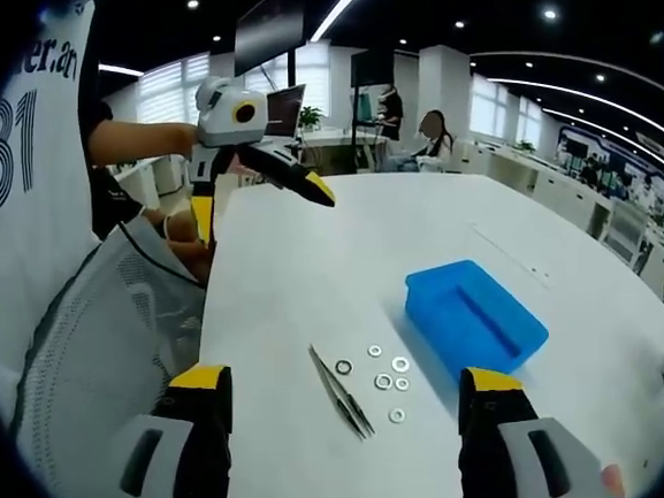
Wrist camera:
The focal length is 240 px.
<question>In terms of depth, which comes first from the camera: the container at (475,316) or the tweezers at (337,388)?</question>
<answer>The nearer one is the tweezers.</answer>
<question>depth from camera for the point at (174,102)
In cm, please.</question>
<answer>Depth: 300.1 cm.</answer>
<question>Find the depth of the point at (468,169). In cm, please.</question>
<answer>297.2 cm.</answer>
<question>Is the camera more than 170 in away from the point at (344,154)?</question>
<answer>No</answer>
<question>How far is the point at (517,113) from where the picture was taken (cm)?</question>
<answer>Somewhere near 402.8 cm.</answer>
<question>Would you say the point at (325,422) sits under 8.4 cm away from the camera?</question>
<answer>No</answer>
